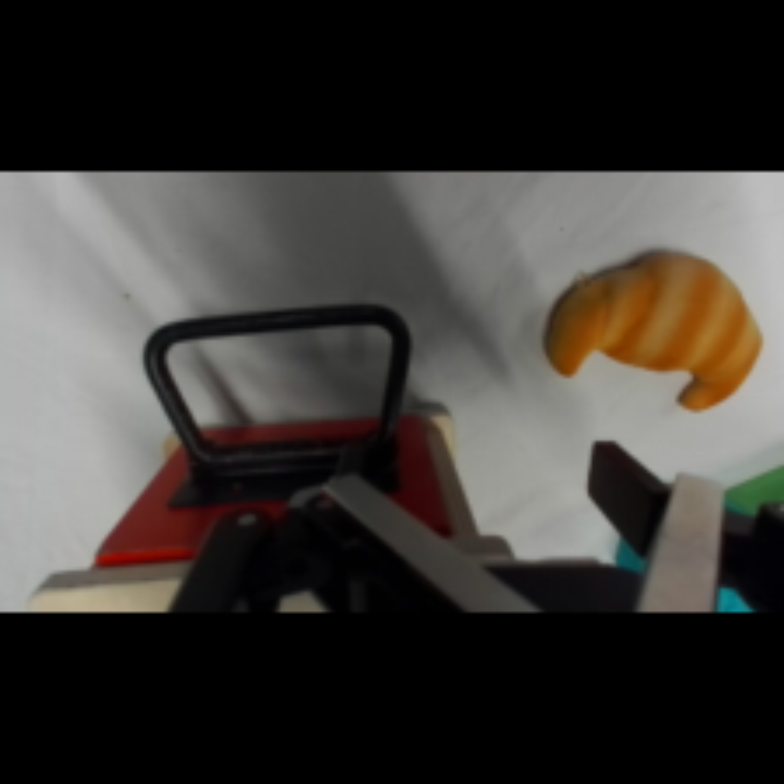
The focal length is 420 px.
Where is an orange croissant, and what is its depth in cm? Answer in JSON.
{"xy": [666, 313], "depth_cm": 19.9}
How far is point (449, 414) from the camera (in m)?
0.234
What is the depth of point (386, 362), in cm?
22.2
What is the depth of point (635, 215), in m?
0.204
